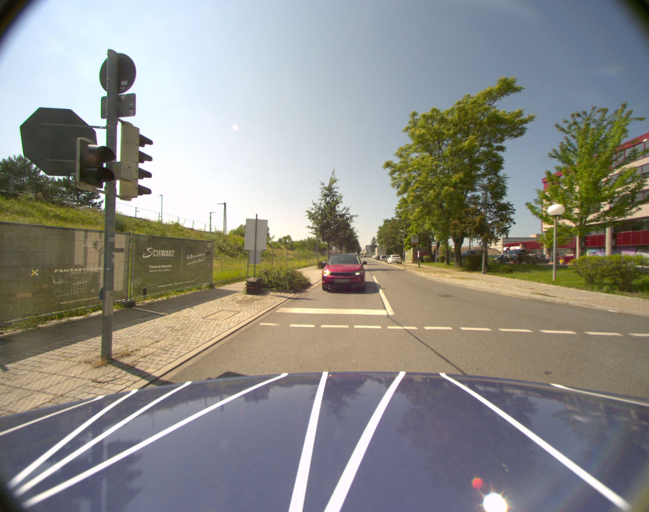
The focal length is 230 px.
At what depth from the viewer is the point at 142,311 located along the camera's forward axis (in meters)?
6.29

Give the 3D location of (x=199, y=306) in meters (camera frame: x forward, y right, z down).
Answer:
(6.97, -3.85, 1.45)

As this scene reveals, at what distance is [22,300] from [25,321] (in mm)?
430

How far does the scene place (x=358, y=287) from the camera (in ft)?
30.5

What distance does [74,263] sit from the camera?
16.0 ft

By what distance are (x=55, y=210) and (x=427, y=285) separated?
93.4ft

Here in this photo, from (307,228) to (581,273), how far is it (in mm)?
19897

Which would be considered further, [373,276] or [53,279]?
[373,276]

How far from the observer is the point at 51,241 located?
177 inches

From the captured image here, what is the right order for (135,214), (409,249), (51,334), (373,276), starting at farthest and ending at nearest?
(409,249) > (135,214) > (373,276) > (51,334)

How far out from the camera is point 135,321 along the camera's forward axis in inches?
214

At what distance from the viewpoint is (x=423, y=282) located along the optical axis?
12.7 meters

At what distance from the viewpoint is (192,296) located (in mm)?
8415

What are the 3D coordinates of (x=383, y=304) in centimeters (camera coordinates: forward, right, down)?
(740, 187, 149)

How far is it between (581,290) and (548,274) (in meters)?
4.79

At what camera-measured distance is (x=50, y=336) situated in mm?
4394

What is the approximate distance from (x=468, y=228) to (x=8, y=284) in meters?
20.3

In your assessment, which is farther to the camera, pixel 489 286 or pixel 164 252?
pixel 489 286

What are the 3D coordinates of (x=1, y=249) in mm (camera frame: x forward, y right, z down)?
(3902, -5552, -161)

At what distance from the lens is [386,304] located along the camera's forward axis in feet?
24.4

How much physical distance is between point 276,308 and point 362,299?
127 inches

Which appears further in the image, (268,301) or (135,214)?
(135,214)

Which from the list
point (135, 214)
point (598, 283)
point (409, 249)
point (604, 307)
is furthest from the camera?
point (409, 249)
